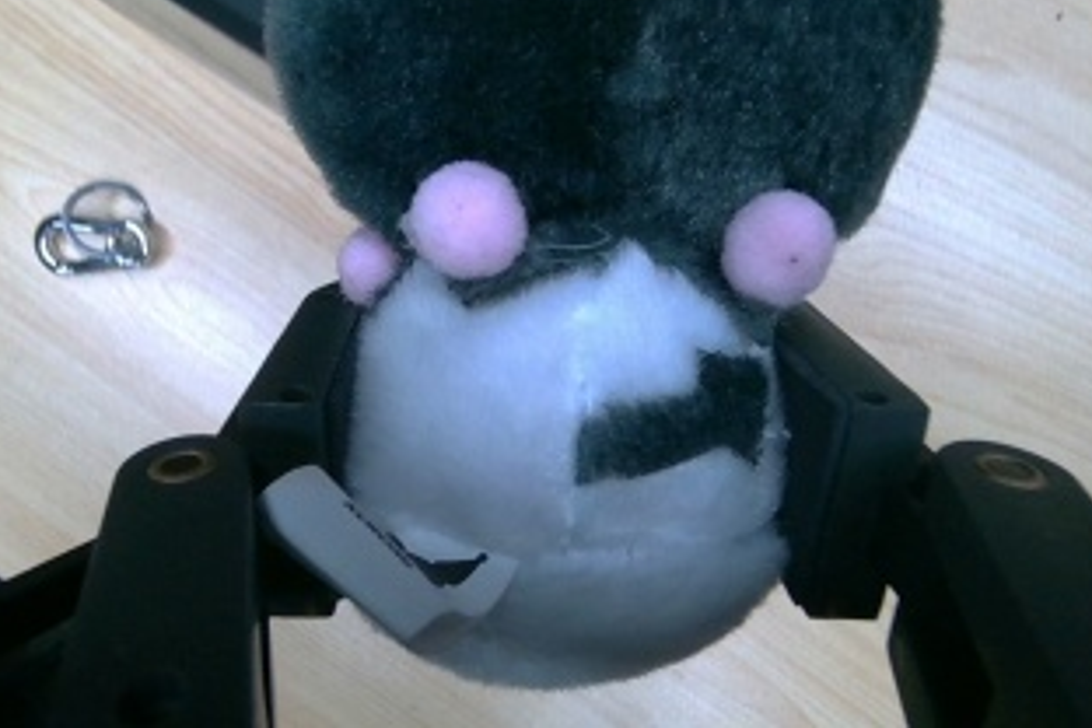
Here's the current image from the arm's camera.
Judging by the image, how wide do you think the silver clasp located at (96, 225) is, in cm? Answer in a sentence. The real width of the silver clasp located at (96, 225) is roughly 4.5 cm.
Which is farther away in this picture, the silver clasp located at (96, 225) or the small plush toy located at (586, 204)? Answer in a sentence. Of the pair the silver clasp located at (96, 225) and the small plush toy located at (586, 204), the one farther out is the silver clasp.
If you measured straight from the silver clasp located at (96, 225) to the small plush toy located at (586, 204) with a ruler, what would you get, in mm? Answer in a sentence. The straight-line distance between the silver clasp located at (96, 225) and the small plush toy located at (586, 204) is 268 mm.
